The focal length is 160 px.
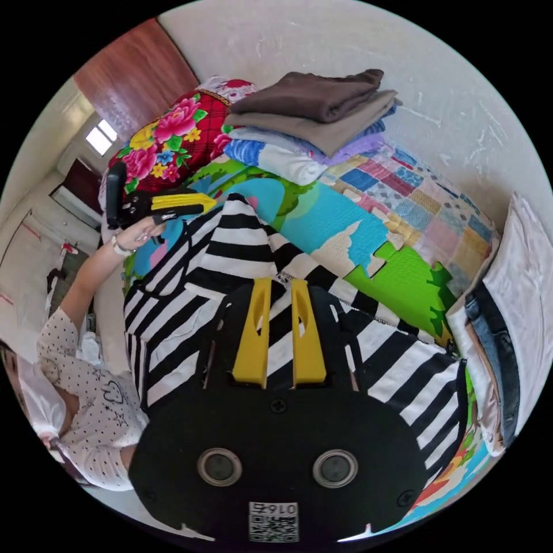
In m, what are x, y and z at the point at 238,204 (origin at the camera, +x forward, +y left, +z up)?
(0.397, 0.109, 0.209)

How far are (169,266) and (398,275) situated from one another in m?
0.570

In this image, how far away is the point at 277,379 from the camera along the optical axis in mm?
241

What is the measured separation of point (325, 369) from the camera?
0.061m

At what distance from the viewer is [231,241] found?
1.232ft

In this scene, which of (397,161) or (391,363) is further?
(397,161)

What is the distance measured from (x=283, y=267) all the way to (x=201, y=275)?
0.655ft

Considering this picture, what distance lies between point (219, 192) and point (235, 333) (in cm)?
56.1

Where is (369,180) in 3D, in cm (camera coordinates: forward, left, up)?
(36.0, -25.3, 28.6)

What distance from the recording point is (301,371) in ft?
0.201

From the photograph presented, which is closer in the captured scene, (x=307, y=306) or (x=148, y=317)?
(x=307, y=306)

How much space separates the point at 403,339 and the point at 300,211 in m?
0.343

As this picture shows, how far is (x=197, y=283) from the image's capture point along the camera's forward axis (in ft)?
1.179

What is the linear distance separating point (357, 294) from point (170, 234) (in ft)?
1.898

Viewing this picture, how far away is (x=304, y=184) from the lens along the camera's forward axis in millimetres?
378

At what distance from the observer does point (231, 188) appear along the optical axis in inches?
18.72

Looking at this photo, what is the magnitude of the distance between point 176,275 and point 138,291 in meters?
0.189

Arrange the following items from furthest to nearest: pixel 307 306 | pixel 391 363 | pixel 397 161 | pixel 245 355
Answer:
pixel 397 161, pixel 391 363, pixel 307 306, pixel 245 355

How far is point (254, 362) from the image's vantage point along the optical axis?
0.213 ft

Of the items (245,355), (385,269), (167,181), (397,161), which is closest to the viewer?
(245,355)

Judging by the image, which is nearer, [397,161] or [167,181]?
[397,161]

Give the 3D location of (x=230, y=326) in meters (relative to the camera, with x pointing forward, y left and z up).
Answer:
(0.079, 0.025, -0.022)

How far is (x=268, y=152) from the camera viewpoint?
1.241 ft
